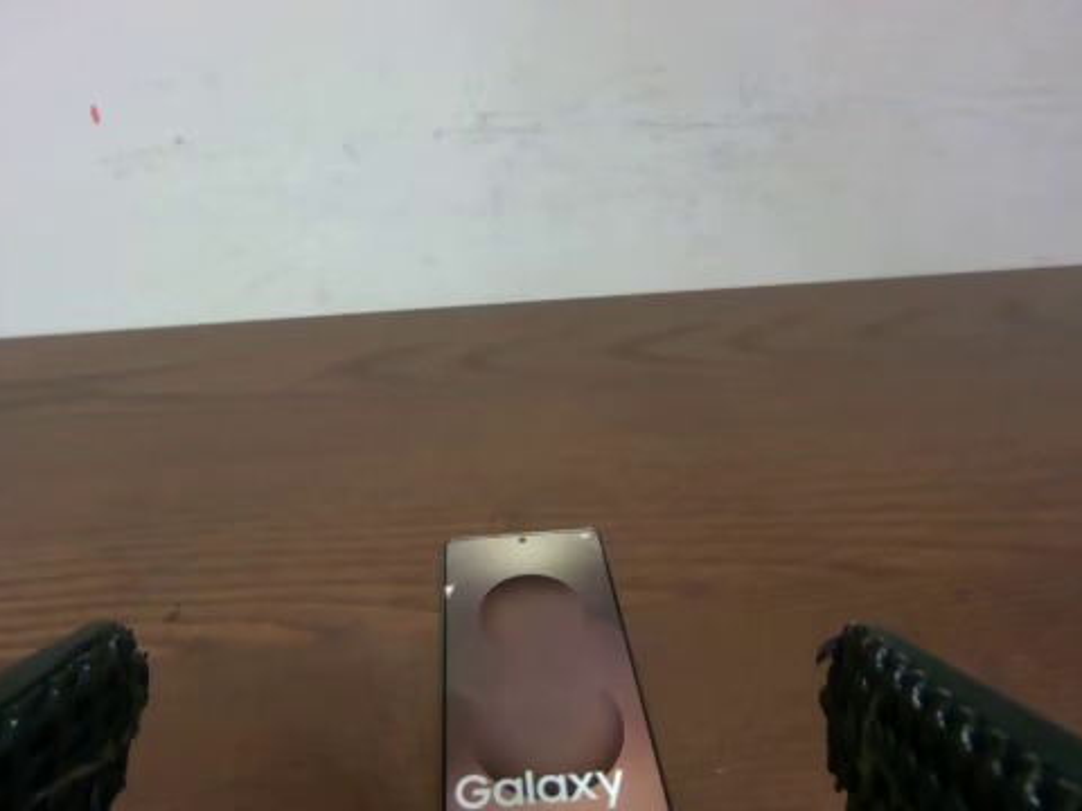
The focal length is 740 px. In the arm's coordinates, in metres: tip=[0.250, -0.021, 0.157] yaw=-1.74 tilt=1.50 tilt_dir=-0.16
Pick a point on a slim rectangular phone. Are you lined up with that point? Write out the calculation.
Slim rectangular phone: pixel (544, 717)
Spot straight below the gripper: below the picture
Offset right in the picture ≈ 0.017 m
Offset up in the picture ≈ 0.110 m
Picture right, in the arm's axes = (cos(yaw), sin(yaw)) = (cos(-1.74), sin(-1.74)) = (-0.168, -0.986)
Picture up, in the arm's axes = (-sin(yaw), cos(yaw)) = (0.986, -0.168)
Move = offset right × picture right + offset up × picture up = 0.017 × (-0.168, -0.986) + 0.110 × (0.986, -0.168) = (0.106, -0.035) m
Goal = tip + move = (0.250, -0.021) + (0.106, -0.035) = (0.356, -0.056) m
Distance to move = √(0.106² + (-0.035)²) = 0.112 m
Lined up (within 0.02 m)? 0.112 ≥ 0.02, so no
